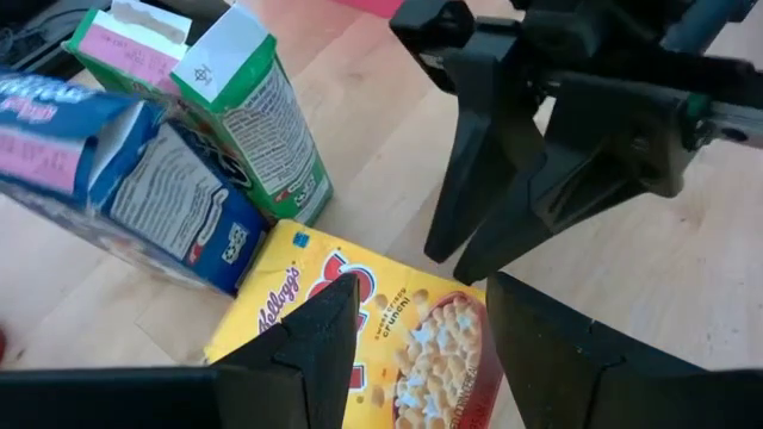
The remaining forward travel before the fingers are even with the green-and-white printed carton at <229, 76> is 1.7 inches.
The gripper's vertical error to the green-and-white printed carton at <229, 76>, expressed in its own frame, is 2.2 inches up.
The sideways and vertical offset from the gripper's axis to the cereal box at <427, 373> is 0.3 inches right and 2.2 inches down.
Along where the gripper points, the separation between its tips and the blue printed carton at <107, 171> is 0.8 inches.
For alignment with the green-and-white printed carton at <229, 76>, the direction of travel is left.
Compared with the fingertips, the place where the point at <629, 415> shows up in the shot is lower.
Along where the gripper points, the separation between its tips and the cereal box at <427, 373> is 1.0 inches.
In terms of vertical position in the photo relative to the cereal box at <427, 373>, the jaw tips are further up.
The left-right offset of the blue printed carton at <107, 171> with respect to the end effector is 3.8 inches left.
